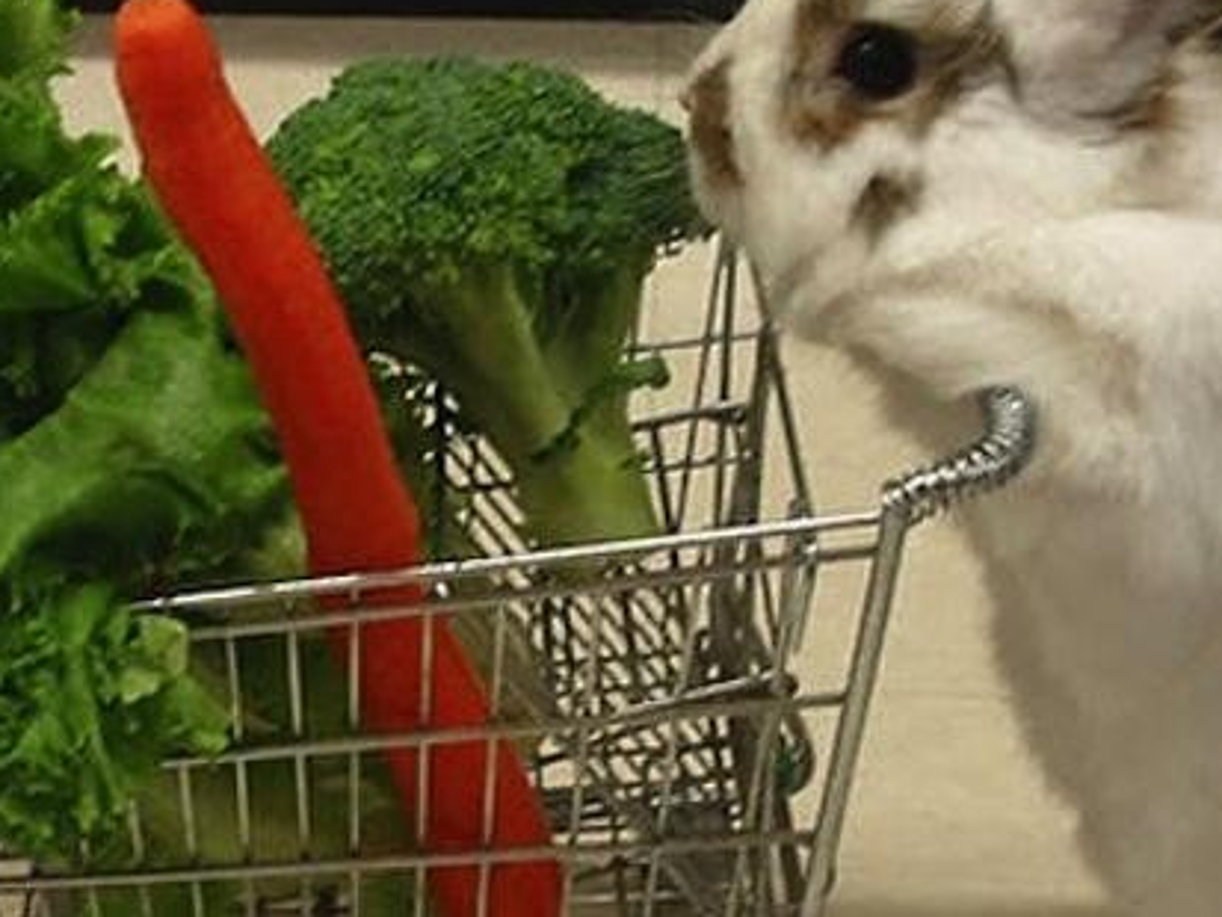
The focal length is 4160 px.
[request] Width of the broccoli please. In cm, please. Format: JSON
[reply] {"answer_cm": 8.3}
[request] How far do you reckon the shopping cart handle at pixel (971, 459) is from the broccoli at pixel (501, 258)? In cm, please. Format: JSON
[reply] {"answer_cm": 13.8}
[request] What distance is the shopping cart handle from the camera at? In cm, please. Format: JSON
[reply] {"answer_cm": 83.6}
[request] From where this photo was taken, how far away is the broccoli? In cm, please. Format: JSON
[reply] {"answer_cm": 92.5}
